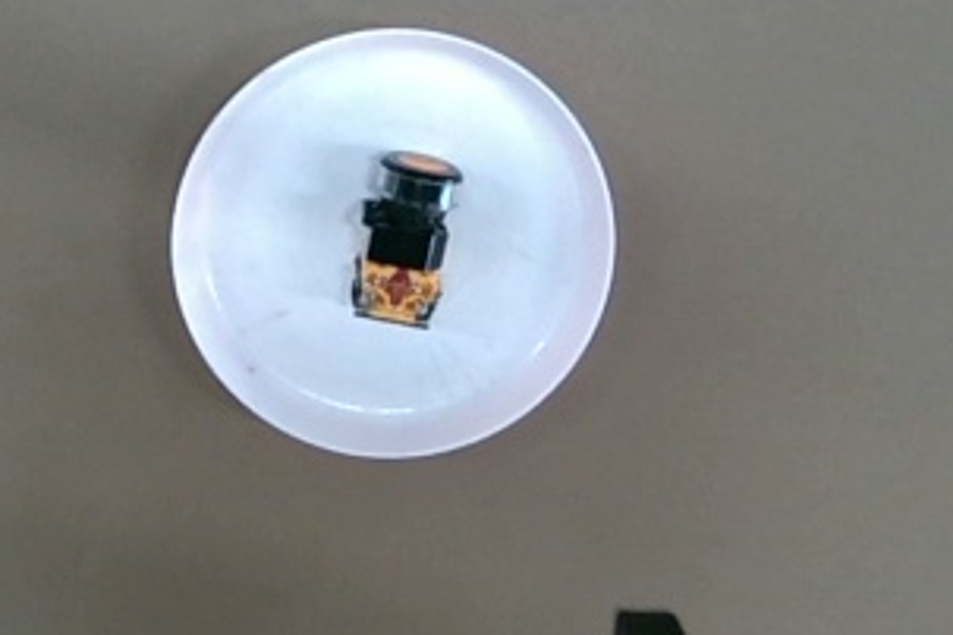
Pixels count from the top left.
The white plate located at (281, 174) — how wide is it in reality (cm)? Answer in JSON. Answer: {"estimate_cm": 18.7}
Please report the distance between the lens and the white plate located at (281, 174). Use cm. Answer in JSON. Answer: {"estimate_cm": 51.3}
